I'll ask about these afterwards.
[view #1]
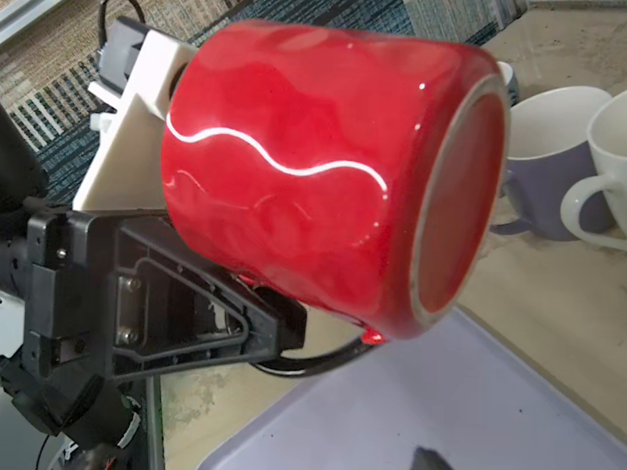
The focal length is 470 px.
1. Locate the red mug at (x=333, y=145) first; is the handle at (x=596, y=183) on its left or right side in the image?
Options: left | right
right
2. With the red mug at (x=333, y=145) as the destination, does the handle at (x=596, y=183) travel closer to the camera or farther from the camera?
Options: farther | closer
closer
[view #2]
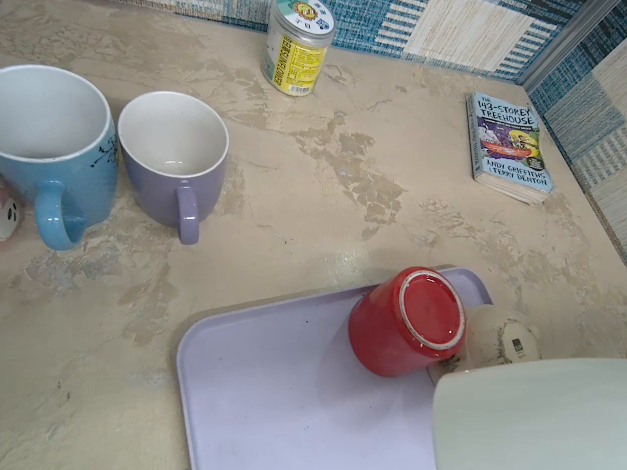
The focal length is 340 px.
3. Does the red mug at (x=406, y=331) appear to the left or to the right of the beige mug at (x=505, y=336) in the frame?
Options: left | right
left
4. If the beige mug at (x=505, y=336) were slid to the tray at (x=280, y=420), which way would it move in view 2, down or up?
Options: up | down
down
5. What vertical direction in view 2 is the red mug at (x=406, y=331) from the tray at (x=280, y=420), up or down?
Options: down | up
up
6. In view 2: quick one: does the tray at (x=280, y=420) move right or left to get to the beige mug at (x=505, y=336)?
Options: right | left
right
